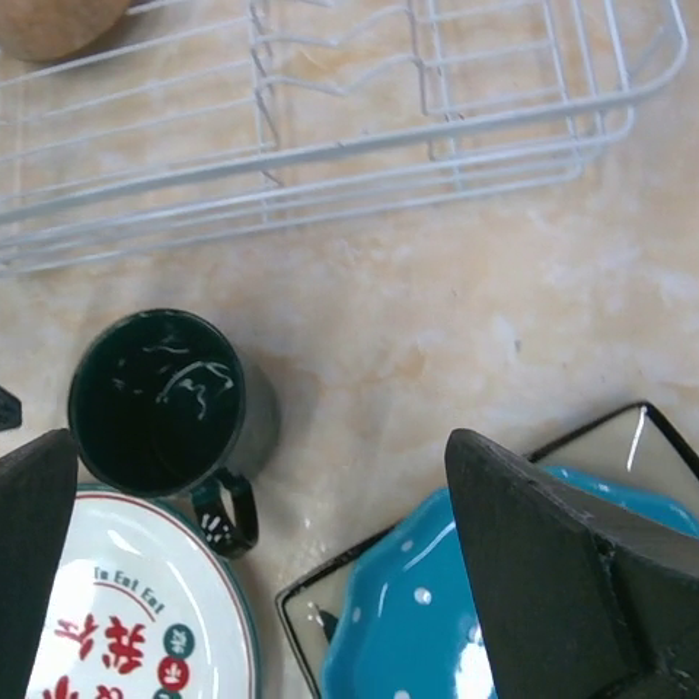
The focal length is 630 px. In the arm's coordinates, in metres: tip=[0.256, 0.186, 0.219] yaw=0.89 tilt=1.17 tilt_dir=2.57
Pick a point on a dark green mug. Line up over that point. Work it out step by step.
Dark green mug: at (172, 404)
Going straight down, the gripper lands at: (361, 495)
Offset right in the image ≈ -0.105 m
Offset up in the image ≈ 0.052 m
Image right, in the arm's axes = (cos(yaw), sin(yaw)) = (cos(0.89), sin(0.89)) = (0.629, 0.777)
Image up, in the arm's axes = (-sin(yaw), cos(yaw)) = (-0.777, 0.629)
Move = offset right × image right + offset up × image up = -0.105 × (0.629, 0.777) + 0.052 × (-0.777, 0.629) = (-0.106, -0.049) m
New position = tip + move = (0.256, 0.186) + (-0.106, -0.049) = (0.150, 0.137) m
Distance to move = √((-0.106)² + (-0.049)²) = 0.117 m
Lined up to begin with (within 0.02 m)? 0.117 ≥ 0.02, so no
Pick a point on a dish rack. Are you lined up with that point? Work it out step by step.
Dish rack: at (258, 115)
Going straight down, the gripper lands at: (361, 495)
Offset right in the image ≈ -0.057 m
Offset up in the image ≈ 0.240 m
Image right, in the arm's axes = (cos(yaw), sin(yaw)) = (cos(0.89), sin(0.89)) = (0.629, 0.777)
Image up, in the arm's axes = (-sin(yaw), cos(yaw)) = (-0.777, 0.629)
Move = offset right × image right + offset up × image up = -0.057 × (0.629, 0.777) + 0.240 × (-0.777, 0.629) = (-0.222, 0.107) m
New position = tip + move = (0.256, 0.186) + (-0.222, 0.107) = (0.034, 0.293) m
Distance to move = √((-0.222)² + 0.107²) = 0.246 m
Lined up (within 0.02 m)? 0.246 ≥ 0.02, so no
